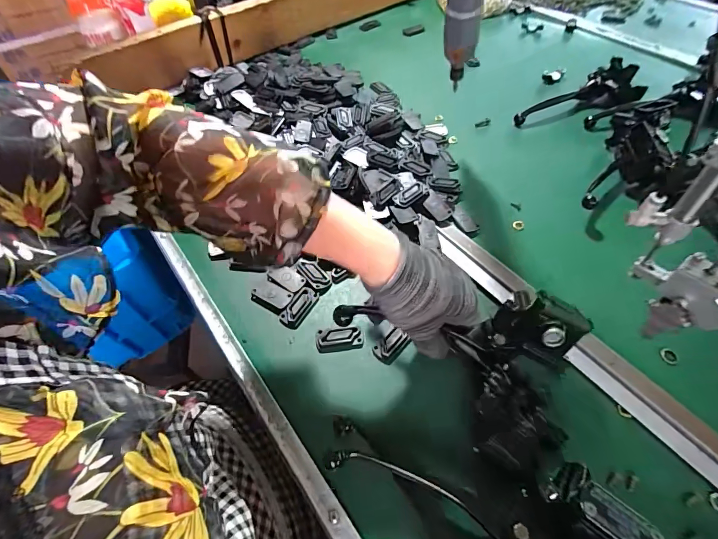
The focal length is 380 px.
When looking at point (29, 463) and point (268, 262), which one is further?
point (268, 262)

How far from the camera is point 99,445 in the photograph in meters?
0.18

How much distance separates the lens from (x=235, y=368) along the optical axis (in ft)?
1.24

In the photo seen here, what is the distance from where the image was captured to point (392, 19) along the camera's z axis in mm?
843

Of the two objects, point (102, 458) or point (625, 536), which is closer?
point (102, 458)

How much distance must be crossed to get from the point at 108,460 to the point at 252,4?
80.1cm

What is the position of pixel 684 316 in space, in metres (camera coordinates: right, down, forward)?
(0.212, 0.031, 0.247)

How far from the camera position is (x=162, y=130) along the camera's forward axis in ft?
0.81

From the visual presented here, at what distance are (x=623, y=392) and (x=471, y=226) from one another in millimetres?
230

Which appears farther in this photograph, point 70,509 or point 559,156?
point 559,156

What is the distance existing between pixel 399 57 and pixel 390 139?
32.2 centimetres

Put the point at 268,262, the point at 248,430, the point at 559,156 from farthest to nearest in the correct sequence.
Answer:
the point at 559,156, the point at 268,262, the point at 248,430

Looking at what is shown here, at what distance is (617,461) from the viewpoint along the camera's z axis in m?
0.32

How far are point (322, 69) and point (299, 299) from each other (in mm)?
473

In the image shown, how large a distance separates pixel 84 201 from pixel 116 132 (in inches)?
1.79

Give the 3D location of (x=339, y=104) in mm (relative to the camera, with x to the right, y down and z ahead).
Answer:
(-32, -272, 628)

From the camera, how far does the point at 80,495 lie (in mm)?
167

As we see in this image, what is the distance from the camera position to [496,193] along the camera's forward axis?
0.51m

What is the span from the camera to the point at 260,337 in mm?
405

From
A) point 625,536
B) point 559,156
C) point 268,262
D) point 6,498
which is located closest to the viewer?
point 6,498

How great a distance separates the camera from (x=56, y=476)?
167mm

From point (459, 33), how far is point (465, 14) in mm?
22

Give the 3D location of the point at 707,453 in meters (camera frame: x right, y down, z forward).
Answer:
(0.293, 0.155, 0.320)
